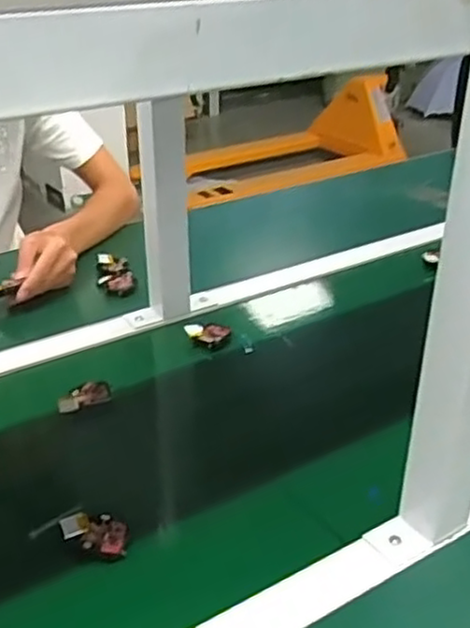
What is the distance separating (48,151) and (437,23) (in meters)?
0.803

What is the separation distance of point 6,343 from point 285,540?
0.481 metres

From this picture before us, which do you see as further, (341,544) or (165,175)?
(165,175)

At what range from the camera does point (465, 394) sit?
1.603 feet

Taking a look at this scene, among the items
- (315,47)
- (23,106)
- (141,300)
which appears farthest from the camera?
(141,300)

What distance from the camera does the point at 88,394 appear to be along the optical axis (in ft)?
2.325

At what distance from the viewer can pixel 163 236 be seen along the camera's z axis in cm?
80.9

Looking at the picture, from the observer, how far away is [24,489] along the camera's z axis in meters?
1.160

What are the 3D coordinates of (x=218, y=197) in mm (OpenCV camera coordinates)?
(-65, -440, 2682)

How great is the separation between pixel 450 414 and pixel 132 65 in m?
0.327

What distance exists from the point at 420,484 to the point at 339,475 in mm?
103

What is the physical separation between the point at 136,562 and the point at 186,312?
14.21 inches

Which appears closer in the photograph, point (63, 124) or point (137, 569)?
point (137, 569)

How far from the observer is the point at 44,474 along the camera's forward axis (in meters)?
1.171

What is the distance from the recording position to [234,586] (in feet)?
1.832

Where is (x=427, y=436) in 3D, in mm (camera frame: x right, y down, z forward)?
(141, 90, 520)

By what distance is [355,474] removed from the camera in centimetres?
62.5

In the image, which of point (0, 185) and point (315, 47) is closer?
point (315, 47)

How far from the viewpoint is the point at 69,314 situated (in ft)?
2.999

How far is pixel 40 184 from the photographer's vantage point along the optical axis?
276.4 cm

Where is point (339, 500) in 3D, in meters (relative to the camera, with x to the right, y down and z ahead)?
(0.090, 0.160, 0.604)

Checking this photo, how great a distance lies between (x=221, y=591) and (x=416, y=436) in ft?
0.644

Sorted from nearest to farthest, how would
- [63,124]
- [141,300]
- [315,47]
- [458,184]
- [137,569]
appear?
[315,47]
[458,184]
[137,569]
[141,300]
[63,124]
